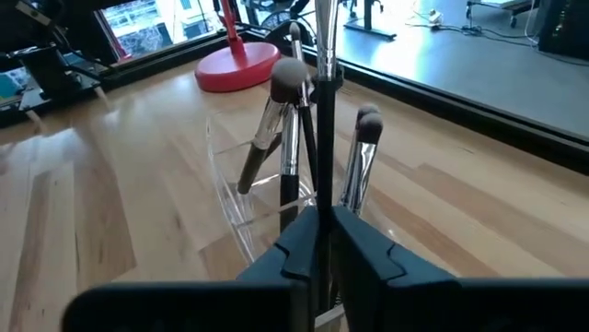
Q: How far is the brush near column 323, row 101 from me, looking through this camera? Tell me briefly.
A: The depth is 3.7 inches.
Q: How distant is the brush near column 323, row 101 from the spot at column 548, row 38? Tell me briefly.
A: I'd say 113.1 inches.
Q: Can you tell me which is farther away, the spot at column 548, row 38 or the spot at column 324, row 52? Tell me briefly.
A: The spot at column 548, row 38 sits farther back.
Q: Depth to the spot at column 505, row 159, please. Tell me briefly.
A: Close to 10.2 inches.
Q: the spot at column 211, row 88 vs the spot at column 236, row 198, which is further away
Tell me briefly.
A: The spot at column 211, row 88 is more distant.
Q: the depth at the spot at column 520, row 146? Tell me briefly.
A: Roughly 10.3 inches.
